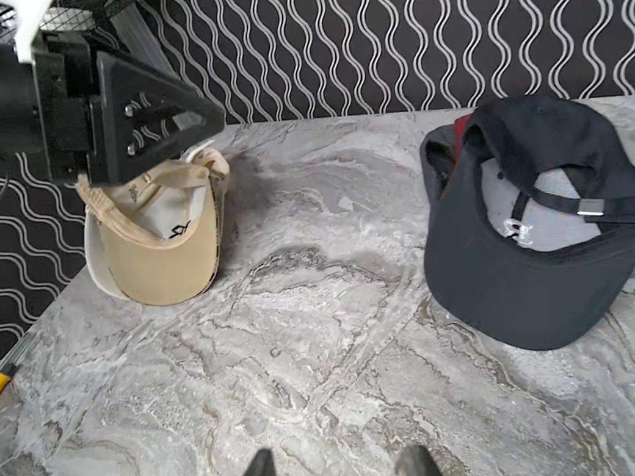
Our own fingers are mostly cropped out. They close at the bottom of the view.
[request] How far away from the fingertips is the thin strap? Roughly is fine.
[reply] approximately 39cm
